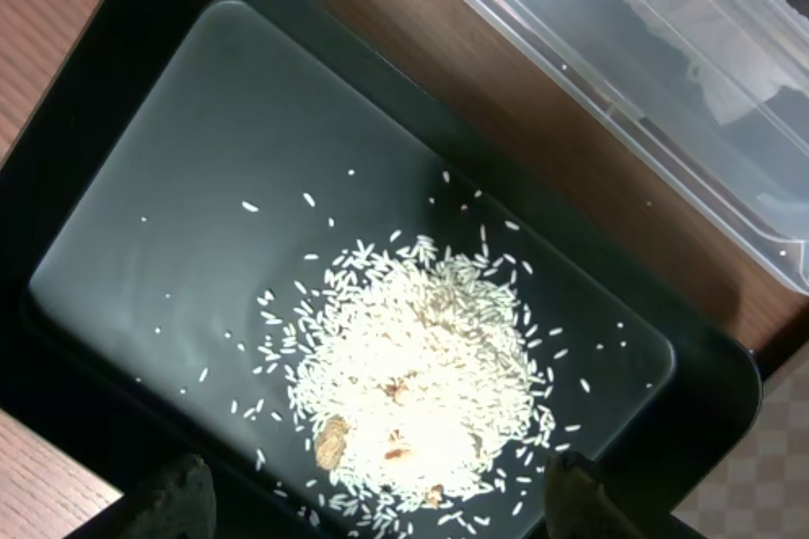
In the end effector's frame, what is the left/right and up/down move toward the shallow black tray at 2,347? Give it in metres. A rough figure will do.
Left 0.15 metres, then down 0.04 metres

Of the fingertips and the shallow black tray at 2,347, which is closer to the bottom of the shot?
The fingertips

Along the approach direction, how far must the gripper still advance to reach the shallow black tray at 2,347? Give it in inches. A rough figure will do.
5 inches

